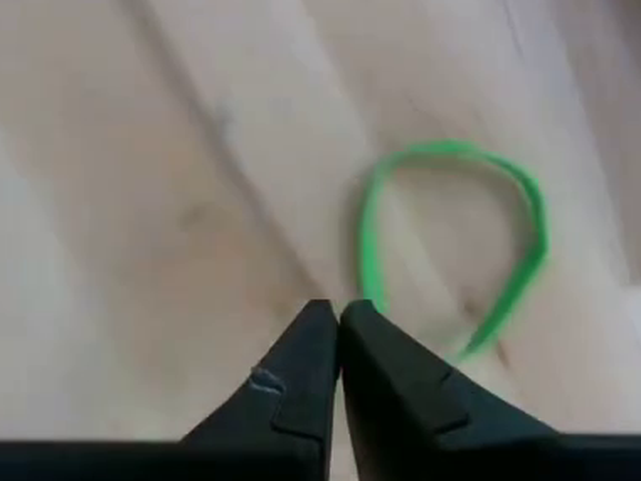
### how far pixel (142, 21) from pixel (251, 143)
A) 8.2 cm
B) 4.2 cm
B

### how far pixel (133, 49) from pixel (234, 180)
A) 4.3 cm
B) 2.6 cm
A

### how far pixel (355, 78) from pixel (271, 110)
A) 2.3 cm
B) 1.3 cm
A

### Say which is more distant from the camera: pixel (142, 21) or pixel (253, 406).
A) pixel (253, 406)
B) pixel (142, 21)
B

